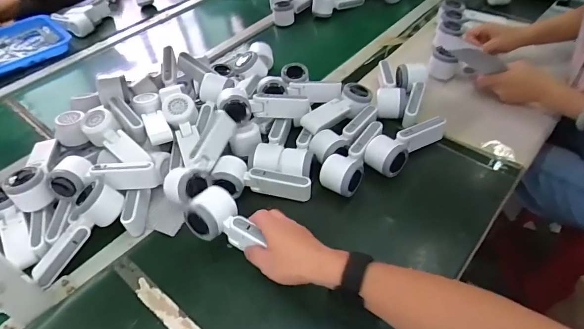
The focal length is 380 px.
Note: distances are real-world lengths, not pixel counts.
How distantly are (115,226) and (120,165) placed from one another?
96mm

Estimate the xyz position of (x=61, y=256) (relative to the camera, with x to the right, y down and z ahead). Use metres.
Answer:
(-0.336, 0.134, 0.558)

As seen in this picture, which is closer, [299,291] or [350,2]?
[299,291]

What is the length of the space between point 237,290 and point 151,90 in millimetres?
478

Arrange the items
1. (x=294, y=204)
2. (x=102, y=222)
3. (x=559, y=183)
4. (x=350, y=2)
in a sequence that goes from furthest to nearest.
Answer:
(x=350, y=2), (x=559, y=183), (x=294, y=204), (x=102, y=222)

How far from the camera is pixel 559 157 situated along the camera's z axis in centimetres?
71.3

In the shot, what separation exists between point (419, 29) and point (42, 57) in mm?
1036

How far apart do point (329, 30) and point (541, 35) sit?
565 millimetres

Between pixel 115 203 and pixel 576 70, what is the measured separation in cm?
81.3

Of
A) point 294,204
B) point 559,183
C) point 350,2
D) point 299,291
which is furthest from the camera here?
point 350,2

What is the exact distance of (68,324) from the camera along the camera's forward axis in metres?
0.514

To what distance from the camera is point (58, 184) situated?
1.964ft

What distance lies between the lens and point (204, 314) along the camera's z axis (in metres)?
0.502

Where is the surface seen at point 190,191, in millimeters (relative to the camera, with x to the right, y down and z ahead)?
(-148, 40, 559)

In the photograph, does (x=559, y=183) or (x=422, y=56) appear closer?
(x=559, y=183)

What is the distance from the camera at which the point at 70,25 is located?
3.809ft

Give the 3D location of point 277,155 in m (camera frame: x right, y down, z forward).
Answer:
(-0.025, -0.015, 0.643)

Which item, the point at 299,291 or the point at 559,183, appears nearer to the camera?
the point at 299,291

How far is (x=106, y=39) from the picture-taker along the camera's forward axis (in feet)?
3.839

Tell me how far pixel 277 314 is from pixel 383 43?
0.701 m

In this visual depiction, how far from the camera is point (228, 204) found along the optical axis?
0.526m

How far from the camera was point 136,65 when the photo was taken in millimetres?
1920

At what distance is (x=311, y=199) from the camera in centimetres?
65.7
